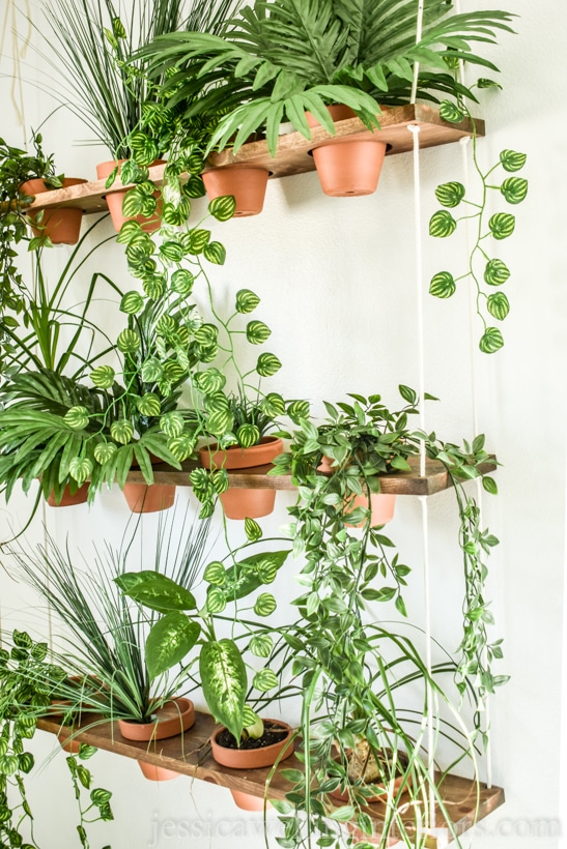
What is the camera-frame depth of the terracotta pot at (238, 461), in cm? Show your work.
Edges: (263, 437), (263, 517)
Real size across the line of sight ~ 14.1 cm
Size in the image = 517 - 437 = 80 px
Focal length ~ 880 px
Depth = focal length * real size / size in the image = 880 * 14.1 / 80 = 155.1 cm
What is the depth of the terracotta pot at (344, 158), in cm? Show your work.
Edges: (344, 105), (344, 197)
Real size across the line of sight ~ 13.8 cm
Size in the image = 197 - 105 = 92 px
Depth = focal length * real size / size in the image = 880 * 13.8 / 92 = 132.0 cm
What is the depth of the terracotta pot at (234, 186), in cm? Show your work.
Edges: (202, 177), (269, 177)
Real size across the line of sight ~ 11.3 cm
Size in the image = 269 - 202 = 67 px
Depth = focal length * real size / size in the image = 880 * 11.3 / 67 = 148.4 cm
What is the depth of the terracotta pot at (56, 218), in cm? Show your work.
Edges: (64, 178), (64, 245)
Real size across the line of sight ~ 14.7 cm
Size in the image = 245 - 178 = 67 px
Depth = focal length * real size / size in the image = 880 * 14.7 / 67 = 193.1 cm
